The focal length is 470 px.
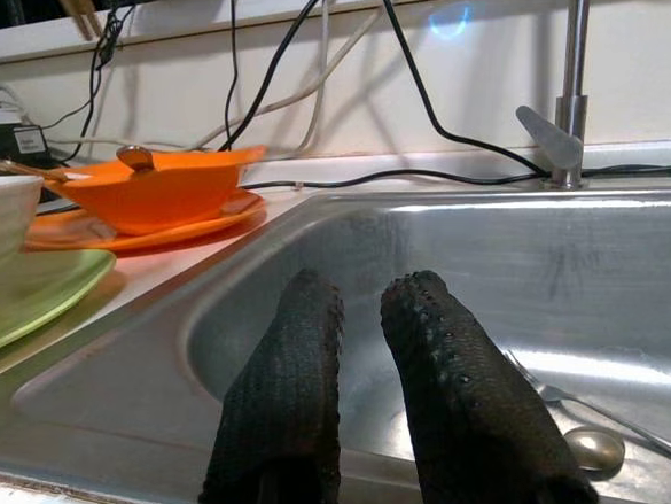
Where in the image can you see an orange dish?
(157, 191)

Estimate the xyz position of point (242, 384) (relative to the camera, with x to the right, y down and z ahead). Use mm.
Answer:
(-14, 20, 68)

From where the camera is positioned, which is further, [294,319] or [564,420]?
[564,420]

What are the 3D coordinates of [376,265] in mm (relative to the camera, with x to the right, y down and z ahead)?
(41, 13, 449)

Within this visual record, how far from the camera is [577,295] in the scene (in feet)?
1.403

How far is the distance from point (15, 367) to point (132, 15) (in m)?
0.523

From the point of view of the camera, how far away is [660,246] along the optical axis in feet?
1.304

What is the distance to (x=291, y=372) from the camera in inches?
2.59

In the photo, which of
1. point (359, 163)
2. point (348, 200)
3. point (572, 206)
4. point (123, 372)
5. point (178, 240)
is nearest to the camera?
point (123, 372)

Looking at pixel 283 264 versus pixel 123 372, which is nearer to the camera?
pixel 123 372

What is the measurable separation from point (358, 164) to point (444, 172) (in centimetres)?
10.5

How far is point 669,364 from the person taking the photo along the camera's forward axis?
410 mm

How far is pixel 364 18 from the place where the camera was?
506 mm

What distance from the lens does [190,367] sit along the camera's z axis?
0.193 metres

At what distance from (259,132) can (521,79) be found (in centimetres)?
31.5

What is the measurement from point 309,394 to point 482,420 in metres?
0.023

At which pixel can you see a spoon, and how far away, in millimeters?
[594, 449], 356 millimeters

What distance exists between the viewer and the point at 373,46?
520mm

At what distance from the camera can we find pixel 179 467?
0.423 feet
